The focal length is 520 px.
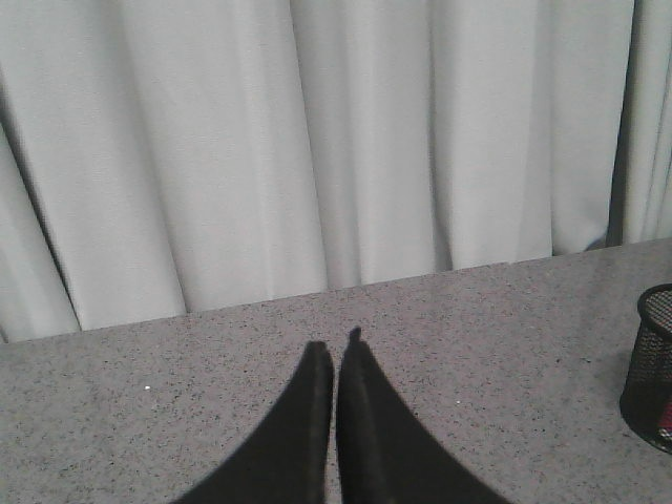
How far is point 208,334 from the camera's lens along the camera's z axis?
529mm

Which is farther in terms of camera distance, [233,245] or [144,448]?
[233,245]

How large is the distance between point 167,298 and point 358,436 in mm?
514

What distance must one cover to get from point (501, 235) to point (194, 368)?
37.5 cm

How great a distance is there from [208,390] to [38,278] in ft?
0.684

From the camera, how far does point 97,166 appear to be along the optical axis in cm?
47.7

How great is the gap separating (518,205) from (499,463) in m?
0.314

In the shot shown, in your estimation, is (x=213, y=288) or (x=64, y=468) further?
(x=213, y=288)

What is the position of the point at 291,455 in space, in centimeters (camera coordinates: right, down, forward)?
(-0.6, 3.0, 7.0)

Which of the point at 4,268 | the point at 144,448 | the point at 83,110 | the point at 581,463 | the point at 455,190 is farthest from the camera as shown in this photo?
the point at 455,190

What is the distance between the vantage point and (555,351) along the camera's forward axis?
48.2 cm

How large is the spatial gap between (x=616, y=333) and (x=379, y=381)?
49.2 cm

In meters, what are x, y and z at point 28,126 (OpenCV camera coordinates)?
(-0.264, -0.090, 0.449)

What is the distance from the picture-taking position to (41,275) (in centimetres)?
51.0

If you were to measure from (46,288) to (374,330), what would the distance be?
32.8cm

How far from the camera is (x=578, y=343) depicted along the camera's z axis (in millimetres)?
491

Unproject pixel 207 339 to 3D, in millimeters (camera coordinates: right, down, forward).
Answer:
(-130, 109, 520)

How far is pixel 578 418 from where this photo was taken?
16.10 inches

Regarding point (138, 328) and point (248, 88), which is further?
point (138, 328)

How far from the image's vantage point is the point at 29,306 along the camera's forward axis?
0.525 m

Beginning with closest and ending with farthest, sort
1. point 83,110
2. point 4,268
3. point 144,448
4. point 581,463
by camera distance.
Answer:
point 581,463, point 144,448, point 83,110, point 4,268

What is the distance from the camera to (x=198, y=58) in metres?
0.486

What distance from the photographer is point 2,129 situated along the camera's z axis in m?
0.456
